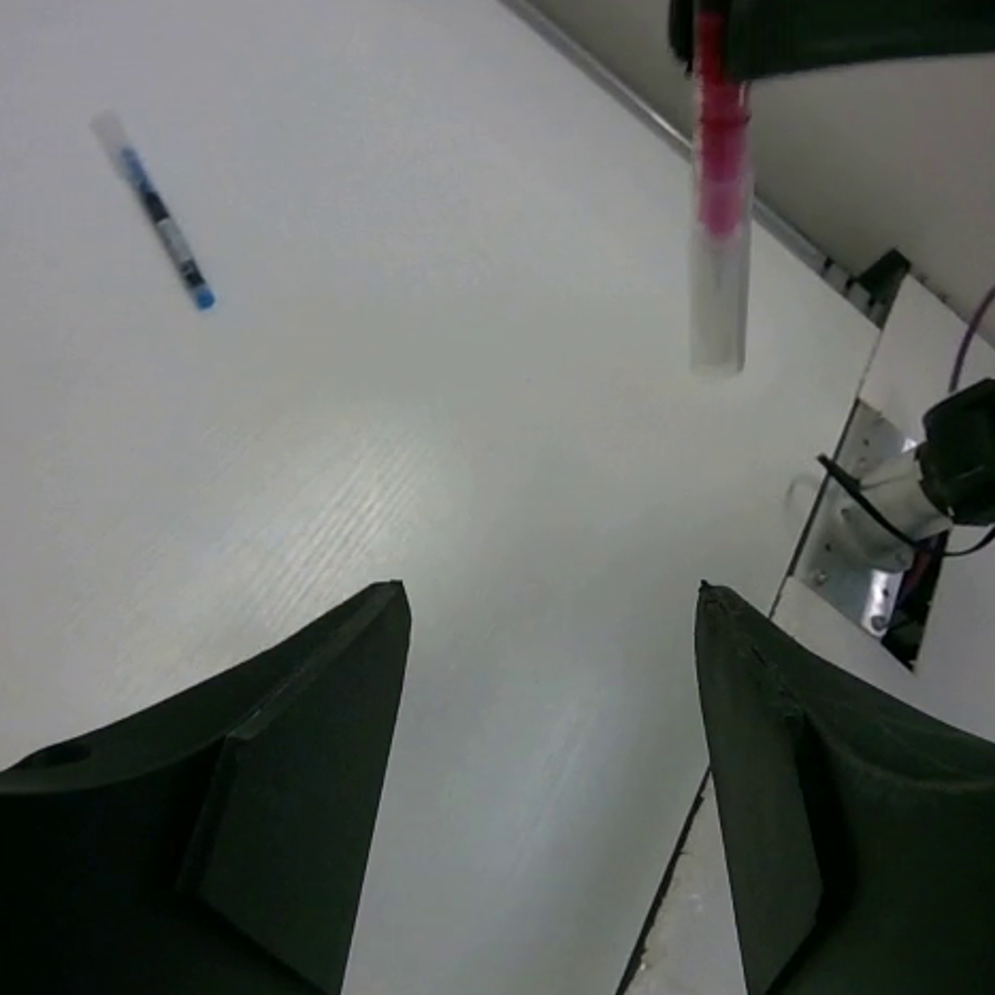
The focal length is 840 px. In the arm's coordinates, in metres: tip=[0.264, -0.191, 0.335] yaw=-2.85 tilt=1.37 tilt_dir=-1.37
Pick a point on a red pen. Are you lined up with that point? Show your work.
Red pen: pixel (716, 222)
Where the gripper would land if lowered straight down: (308, 817)
Offset right in the image ≈ 0.016 m
Offset up in the image ≈ 0.059 m
Image right, in the arm's axes = (cos(yaw), sin(yaw)) = (cos(-2.85), sin(-2.85)) = (-0.958, -0.287)
Image up, in the arm's axes = (-sin(yaw), cos(yaw)) = (0.287, -0.958)
Move = offset right × image right + offset up × image up = 0.016 × (-0.958, -0.287) + 0.059 × (0.287, -0.958) = (0.002, -0.061) m
Target = tip + move = (0.264, -0.191) + (0.002, -0.061) = (0.266, -0.252) m
Length of the move = √(0.002² + (-0.061)²) = 0.061 m
Lined up (within 0.02 m)? 0.061 ≥ 0.02, so no
